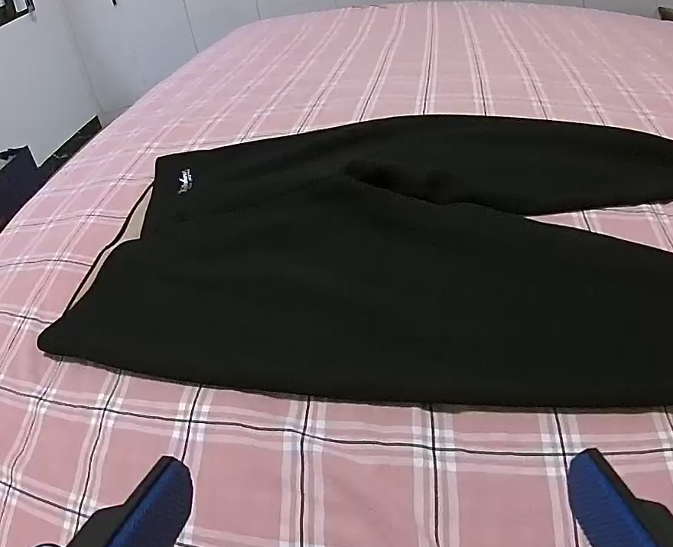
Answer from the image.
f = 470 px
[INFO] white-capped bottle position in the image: Not in view
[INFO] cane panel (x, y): Not in this picture
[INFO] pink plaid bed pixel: [380, 510]
